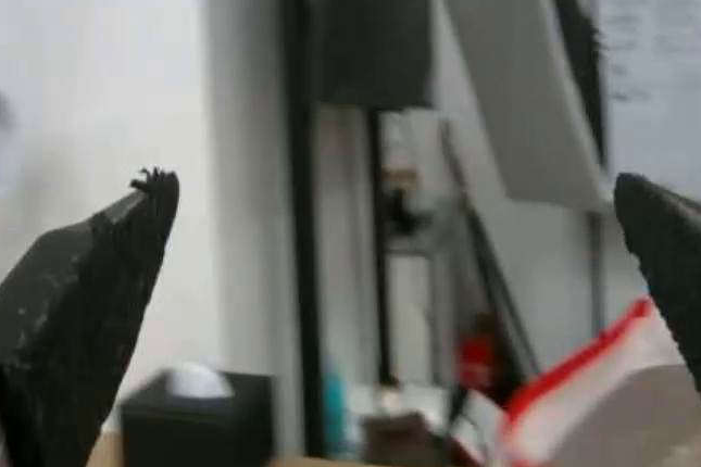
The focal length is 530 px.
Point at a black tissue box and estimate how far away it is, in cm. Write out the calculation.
Position in the image: (204, 449)
Edges: (122, 437), (273, 437)
Span in the image = 273 - 122 = 151 px
True span ≈ 21.5 cm
Depth = focal length × true span / span in the image = 530 × 21.5 / 151 = 75.5 cm
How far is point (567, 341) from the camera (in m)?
2.898
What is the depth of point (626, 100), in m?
2.573
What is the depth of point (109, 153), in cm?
89.6
